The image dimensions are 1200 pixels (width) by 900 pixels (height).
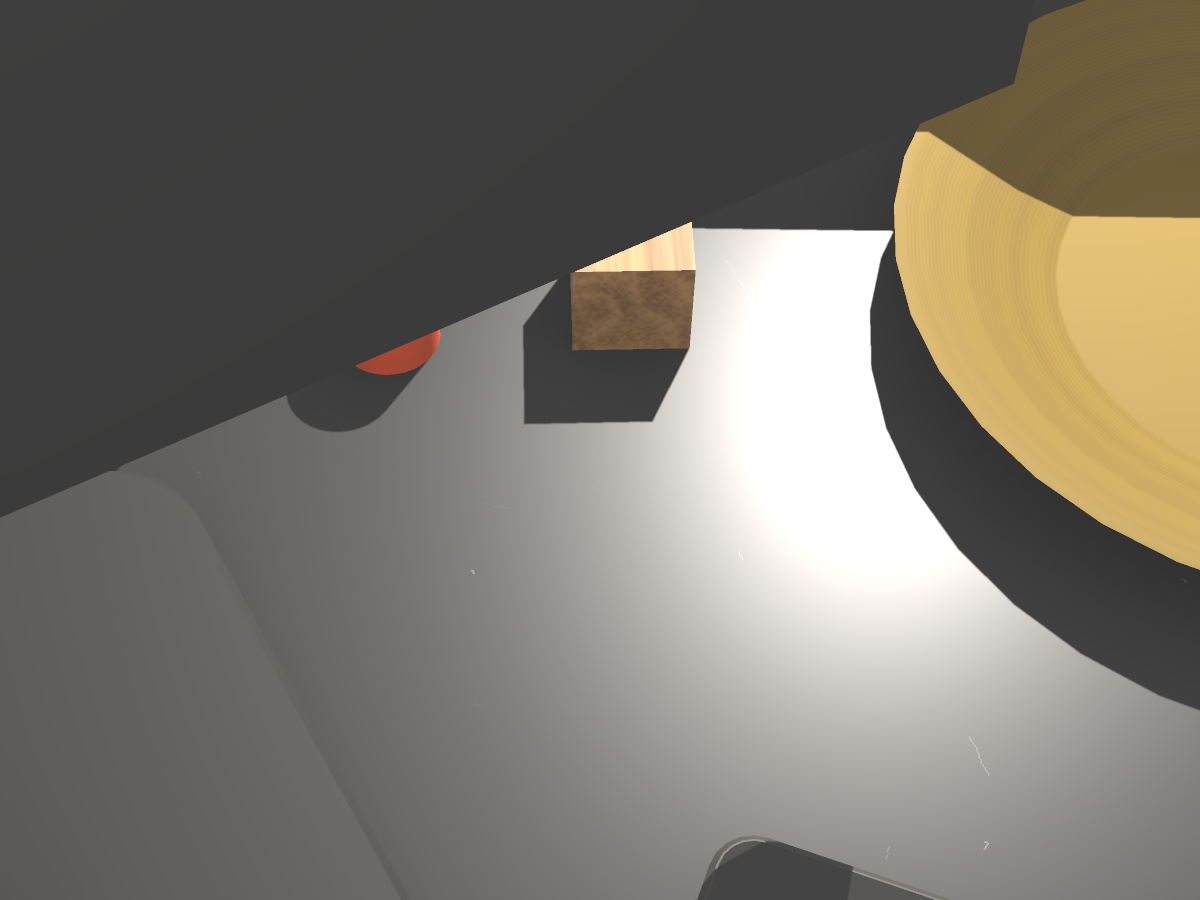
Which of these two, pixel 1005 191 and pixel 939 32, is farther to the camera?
pixel 1005 191

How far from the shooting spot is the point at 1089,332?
0.50m

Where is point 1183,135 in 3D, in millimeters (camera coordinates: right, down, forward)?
(166, -89, 542)

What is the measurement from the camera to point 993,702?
43.9 cm

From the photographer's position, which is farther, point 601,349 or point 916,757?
point 601,349

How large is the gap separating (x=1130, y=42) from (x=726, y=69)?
252mm

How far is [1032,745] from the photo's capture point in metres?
0.43

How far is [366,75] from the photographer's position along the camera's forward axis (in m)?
0.29

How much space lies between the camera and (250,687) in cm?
42.7

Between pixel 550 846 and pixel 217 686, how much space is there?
83mm

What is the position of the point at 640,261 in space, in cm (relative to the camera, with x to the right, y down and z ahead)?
(1.0, -4.7, 47.7)

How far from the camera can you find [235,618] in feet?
1.44

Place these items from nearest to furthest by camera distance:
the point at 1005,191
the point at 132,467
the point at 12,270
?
the point at 12,270
the point at 132,467
the point at 1005,191

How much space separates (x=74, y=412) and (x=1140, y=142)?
1.111ft

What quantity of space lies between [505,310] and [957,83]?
0.17 meters

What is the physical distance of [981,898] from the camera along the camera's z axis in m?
0.41

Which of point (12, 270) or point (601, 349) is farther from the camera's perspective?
point (601, 349)

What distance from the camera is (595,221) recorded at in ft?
1.15

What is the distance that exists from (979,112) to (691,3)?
8.89 inches

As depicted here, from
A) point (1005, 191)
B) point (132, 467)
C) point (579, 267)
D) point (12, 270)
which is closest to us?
point (12, 270)

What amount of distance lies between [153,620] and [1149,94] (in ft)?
1.03

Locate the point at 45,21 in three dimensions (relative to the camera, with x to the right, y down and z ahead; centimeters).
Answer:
(-7.4, -5.7, 25.5)

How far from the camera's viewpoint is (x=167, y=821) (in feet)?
1.34
